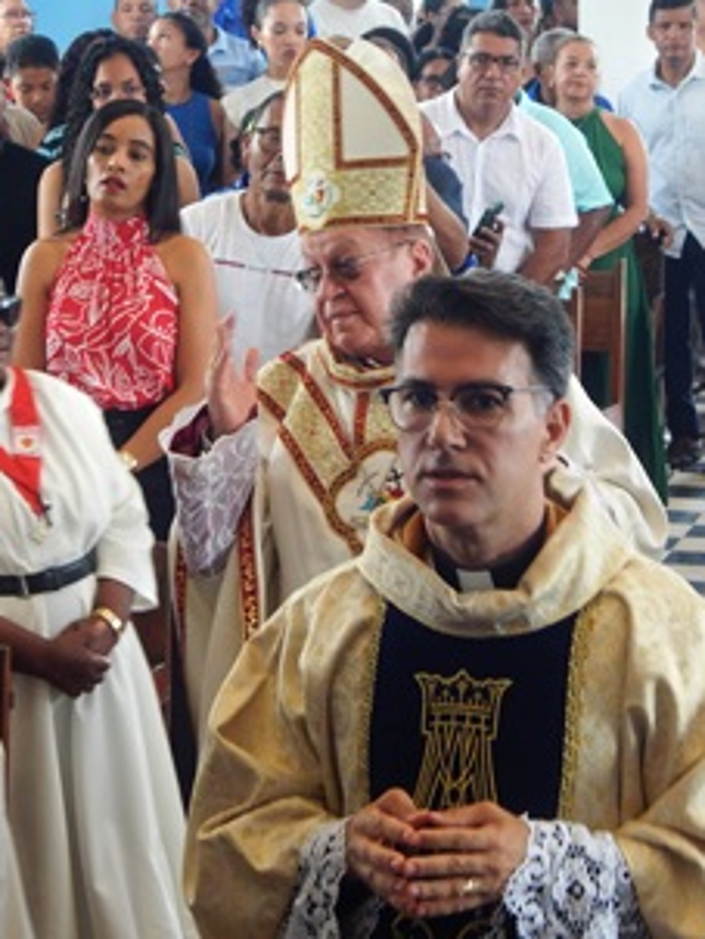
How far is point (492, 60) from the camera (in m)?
8.477
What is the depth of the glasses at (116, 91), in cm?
850.0
